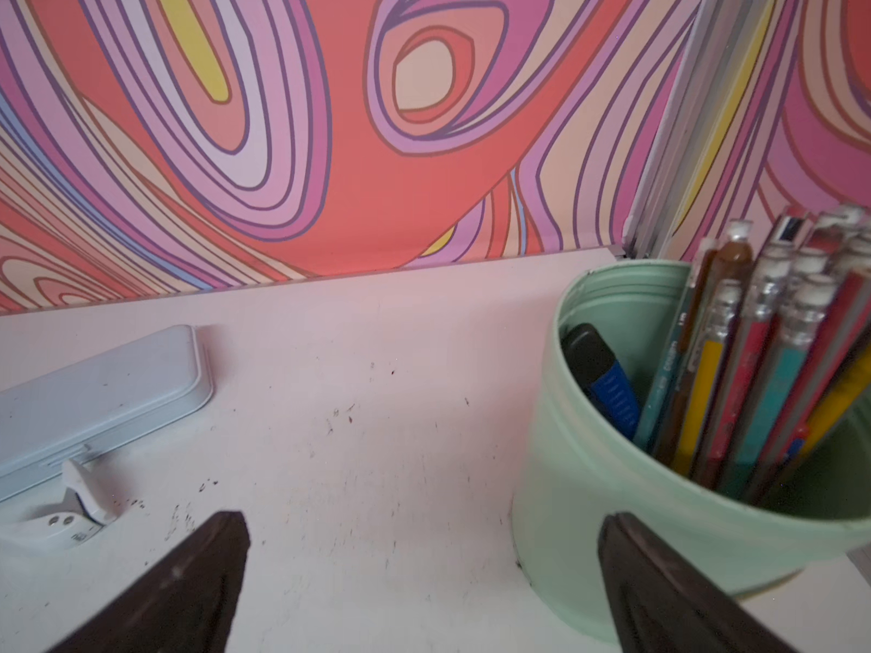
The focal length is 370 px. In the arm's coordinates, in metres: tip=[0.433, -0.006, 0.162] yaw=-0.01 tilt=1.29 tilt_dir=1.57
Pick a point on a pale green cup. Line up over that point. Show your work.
Pale green cup: pixel (743, 549)
Going straight down, the gripper lands at: (442, 648)
Gap right in the image ~ 0.085 m
Gap up in the image ~ 0.000 m
Image right, in the arm's axes = (cos(yaw), sin(yaw)) = (cos(-0.01), sin(-0.01)) = (1.000, -0.010)
Image up, in the arm's axes = (-sin(yaw), cos(yaw)) = (0.010, 1.000)
Move = gap right * image right + gap up * image up = 0.085 * (1.000, -0.010) + 0.000 * (0.010, 1.000) = (0.085, -0.001) m
New position = tip + move = (0.433, -0.006) + (0.085, -0.001) = (0.518, -0.007) m
Distance to move = sqrt(0.085**2 + (-0.001)**2) = 0.085 m
Lined up to begin with (within 0.02 m)? 0.085 >= 0.02, so no
